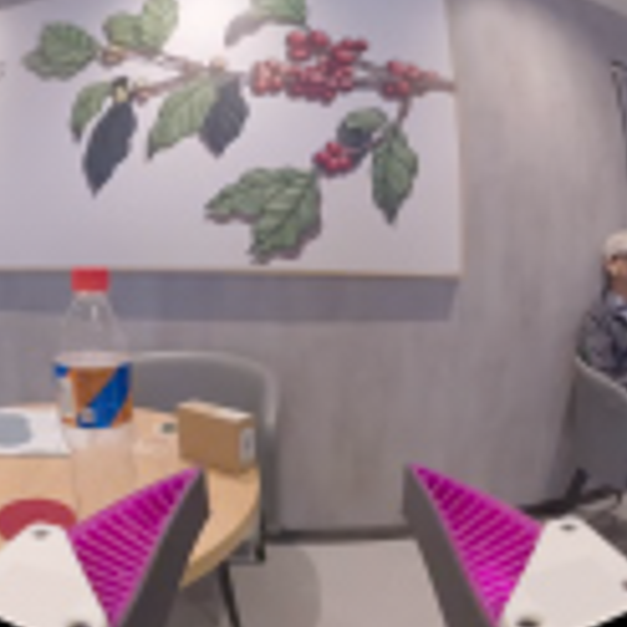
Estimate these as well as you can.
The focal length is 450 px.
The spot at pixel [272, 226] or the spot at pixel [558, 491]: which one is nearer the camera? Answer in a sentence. Checking the spot at pixel [272, 226] against the spot at pixel [558, 491], the one with less depth is the spot at pixel [272, 226].
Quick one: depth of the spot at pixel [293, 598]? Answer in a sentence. The camera is separated from the spot at pixel [293, 598] by 1.29 m.
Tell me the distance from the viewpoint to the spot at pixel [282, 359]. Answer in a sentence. From the lens, the spot at pixel [282, 359] is about 1.51 m away.
